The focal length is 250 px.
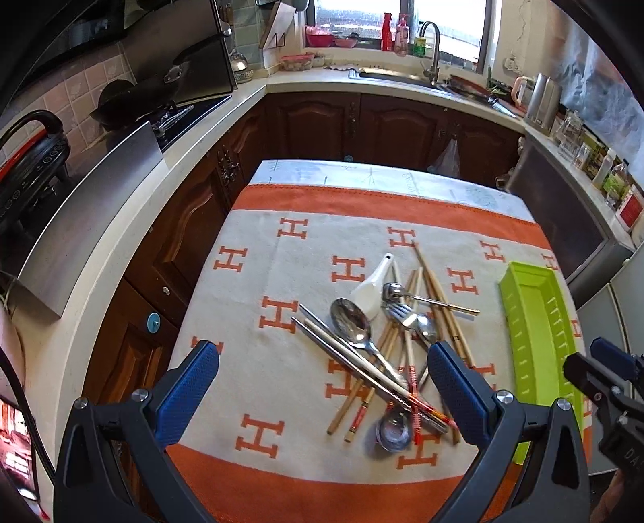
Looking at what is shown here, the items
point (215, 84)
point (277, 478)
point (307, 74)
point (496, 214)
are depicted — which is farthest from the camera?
point (307, 74)

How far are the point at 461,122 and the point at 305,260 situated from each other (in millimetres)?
906

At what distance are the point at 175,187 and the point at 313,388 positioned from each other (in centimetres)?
39.5

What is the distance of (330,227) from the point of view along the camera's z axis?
0.39 metres

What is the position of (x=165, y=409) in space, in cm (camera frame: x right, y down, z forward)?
(-5.2, 4.5, 6.1)

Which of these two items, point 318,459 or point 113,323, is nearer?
point 318,459

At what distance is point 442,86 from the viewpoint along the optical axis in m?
0.83

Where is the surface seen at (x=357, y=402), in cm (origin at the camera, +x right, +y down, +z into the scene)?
(4.0, 14.2, 24.0)

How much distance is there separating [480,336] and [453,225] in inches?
8.24

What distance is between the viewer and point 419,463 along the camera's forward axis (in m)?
0.19

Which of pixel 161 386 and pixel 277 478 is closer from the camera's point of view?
pixel 161 386

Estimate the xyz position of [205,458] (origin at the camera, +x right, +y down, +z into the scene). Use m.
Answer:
(-0.128, 0.208, 0.196)

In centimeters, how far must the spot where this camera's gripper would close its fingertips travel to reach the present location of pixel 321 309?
17.6

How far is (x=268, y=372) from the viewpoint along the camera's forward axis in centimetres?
26.1

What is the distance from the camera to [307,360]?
0.884 ft

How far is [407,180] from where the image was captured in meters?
0.48

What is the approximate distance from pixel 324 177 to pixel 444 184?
0.27 metres

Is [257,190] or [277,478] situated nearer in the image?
[277,478]

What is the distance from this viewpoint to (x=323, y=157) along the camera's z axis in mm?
959

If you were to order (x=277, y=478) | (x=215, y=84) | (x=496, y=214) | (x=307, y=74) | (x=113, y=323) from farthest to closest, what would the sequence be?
(x=307, y=74), (x=215, y=84), (x=496, y=214), (x=113, y=323), (x=277, y=478)

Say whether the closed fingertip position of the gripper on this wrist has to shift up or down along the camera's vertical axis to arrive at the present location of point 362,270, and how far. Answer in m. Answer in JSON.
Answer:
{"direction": "up", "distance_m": 0.038}

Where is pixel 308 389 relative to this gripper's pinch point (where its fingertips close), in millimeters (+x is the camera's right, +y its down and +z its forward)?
(-13, 94, 119)

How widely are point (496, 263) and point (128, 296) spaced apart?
60.6 cm

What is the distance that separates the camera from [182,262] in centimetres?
45.5

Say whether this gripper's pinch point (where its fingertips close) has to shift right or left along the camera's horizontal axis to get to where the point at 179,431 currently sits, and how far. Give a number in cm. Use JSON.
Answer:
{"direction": "left", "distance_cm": 5.2}

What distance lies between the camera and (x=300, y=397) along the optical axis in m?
0.24

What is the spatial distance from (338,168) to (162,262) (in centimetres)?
40.5
